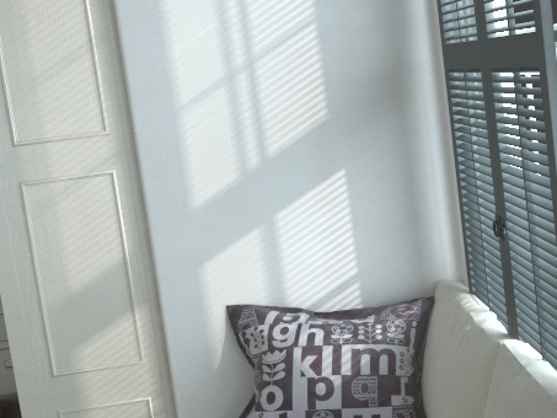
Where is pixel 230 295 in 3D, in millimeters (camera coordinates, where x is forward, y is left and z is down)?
(2845, 124, 225)

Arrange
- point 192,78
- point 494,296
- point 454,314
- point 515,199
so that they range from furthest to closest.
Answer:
point 192,78 → point 454,314 → point 494,296 → point 515,199

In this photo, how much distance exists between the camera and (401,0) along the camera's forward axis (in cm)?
277

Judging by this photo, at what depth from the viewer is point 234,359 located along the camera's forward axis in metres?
2.87

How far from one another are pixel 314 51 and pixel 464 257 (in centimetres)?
66

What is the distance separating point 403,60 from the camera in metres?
2.79

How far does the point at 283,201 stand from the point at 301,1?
0.51m

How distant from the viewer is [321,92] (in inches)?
110

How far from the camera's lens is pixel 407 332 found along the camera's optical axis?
8.93ft

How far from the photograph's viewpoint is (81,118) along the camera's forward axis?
2812mm

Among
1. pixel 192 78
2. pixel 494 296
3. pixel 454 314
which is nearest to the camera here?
pixel 494 296

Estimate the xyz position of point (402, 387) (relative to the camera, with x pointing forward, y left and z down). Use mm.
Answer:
(2684, -308, 443)

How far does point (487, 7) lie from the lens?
7.02 ft

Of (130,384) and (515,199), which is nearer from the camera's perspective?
(515,199)

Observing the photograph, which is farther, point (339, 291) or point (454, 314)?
point (339, 291)

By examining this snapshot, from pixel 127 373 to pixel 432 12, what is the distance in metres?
1.23

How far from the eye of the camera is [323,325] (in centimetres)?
275

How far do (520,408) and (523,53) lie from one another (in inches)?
24.7

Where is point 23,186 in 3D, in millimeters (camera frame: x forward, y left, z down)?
(2823, 646, -58)

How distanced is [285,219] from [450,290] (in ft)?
1.52

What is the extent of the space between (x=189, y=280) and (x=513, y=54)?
119 cm

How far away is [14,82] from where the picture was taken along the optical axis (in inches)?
110

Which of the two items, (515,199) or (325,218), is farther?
(325,218)
